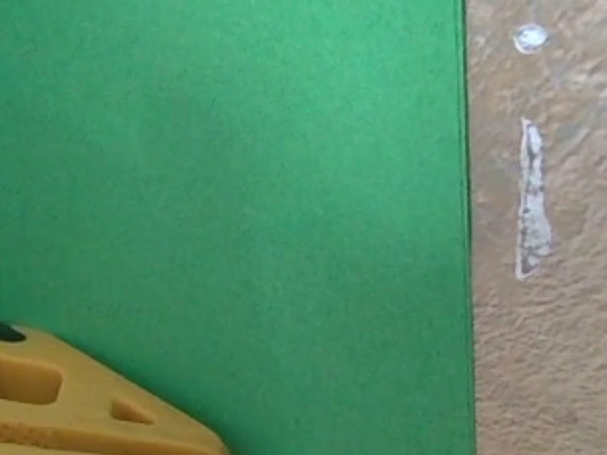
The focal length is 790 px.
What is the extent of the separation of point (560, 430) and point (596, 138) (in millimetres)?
24

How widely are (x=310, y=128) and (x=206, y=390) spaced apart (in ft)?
0.13

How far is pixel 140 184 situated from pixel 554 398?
5.5cm

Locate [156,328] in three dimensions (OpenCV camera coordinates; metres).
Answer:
(-0.019, 0.013, 0.102)

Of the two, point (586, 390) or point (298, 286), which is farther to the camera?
point (298, 286)

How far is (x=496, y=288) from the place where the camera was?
6.4cm

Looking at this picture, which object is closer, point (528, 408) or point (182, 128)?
point (528, 408)

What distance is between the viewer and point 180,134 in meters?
0.09

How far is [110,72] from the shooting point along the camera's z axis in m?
0.09

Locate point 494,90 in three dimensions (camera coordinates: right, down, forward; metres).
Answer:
(0.014, -0.010, 0.059)

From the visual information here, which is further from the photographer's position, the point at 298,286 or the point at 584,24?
the point at 298,286

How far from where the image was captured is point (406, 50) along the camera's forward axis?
6.4 centimetres

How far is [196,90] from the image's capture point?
0.276 feet

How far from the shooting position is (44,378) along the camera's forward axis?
0.340ft

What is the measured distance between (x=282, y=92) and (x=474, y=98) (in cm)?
2.1

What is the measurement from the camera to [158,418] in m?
0.10

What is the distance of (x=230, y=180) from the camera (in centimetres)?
8.4

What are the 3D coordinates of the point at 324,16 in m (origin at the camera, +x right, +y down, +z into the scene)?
(0.002, -0.018, 0.069)

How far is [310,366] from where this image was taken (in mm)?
84
